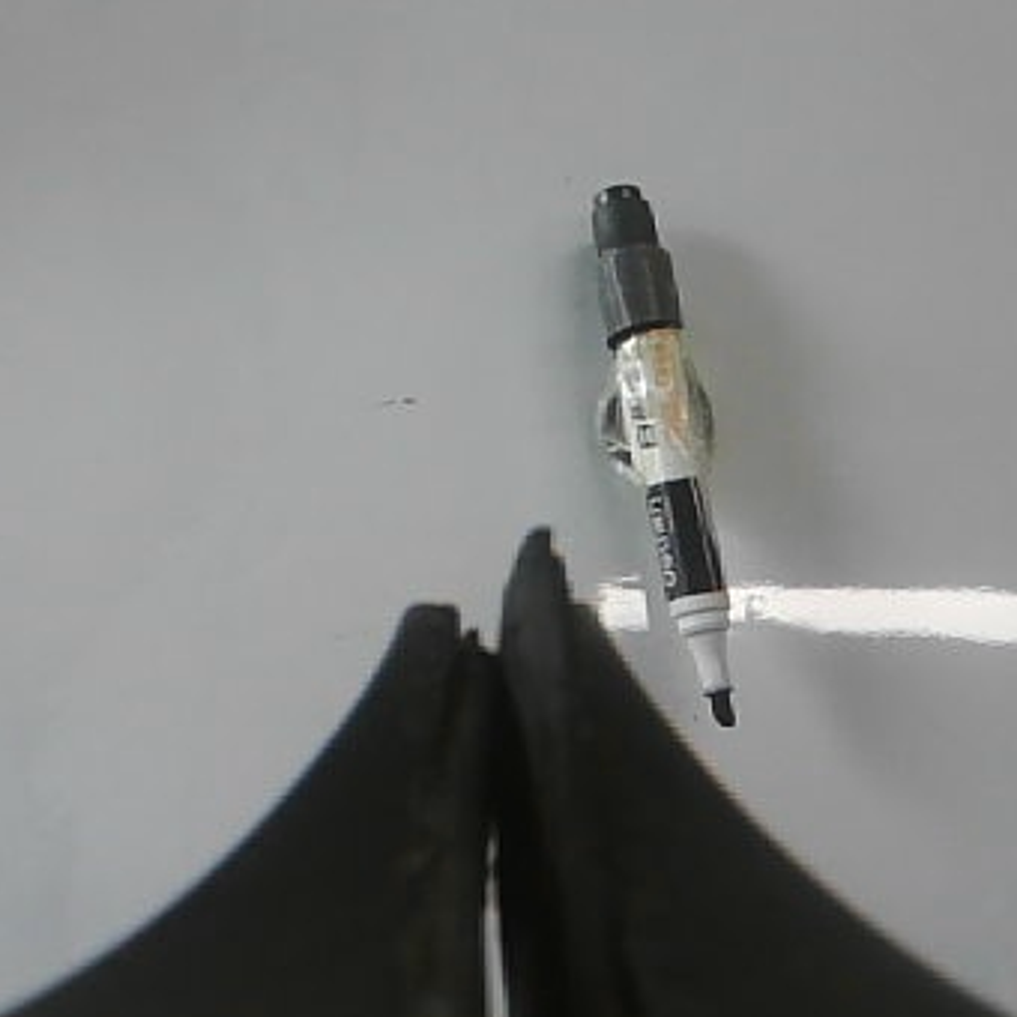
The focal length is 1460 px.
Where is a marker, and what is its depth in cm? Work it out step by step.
Location: (659, 393)
Opposite edges: (605, 188), (732, 696)
Size in pixels = √((732 - 605)² + (696 - 188)²) = 524 px
Physical size ≈ 13.2 cm
Depth = focal length · physical size / size in pixels = 1460 · 13.2 / 524 = 36.8 cm
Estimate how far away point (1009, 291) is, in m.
0.396
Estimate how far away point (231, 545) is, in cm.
37.8
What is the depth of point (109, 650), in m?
0.371
